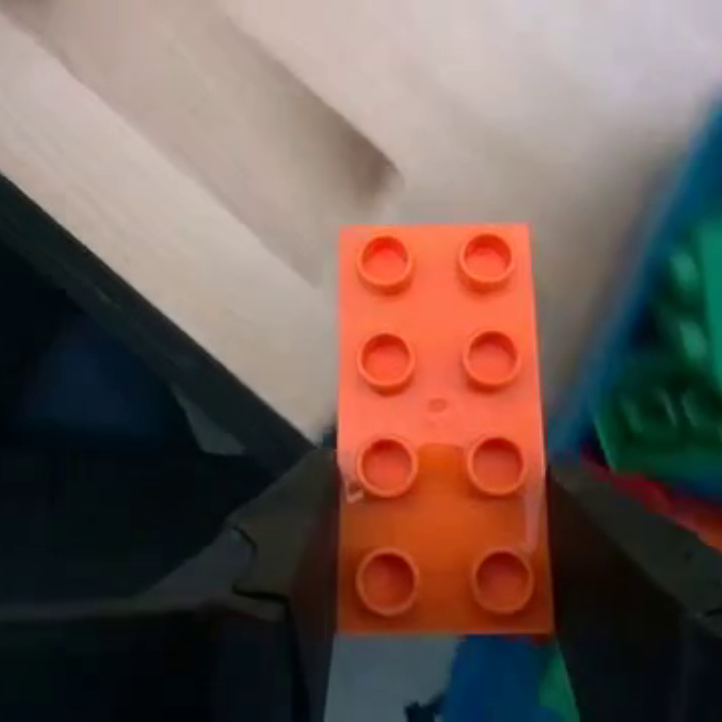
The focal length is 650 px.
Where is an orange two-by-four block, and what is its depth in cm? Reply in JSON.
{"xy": [442, 524], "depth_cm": 9.6}
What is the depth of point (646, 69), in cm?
17.5
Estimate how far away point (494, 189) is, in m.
0.193
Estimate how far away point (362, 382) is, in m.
0.102
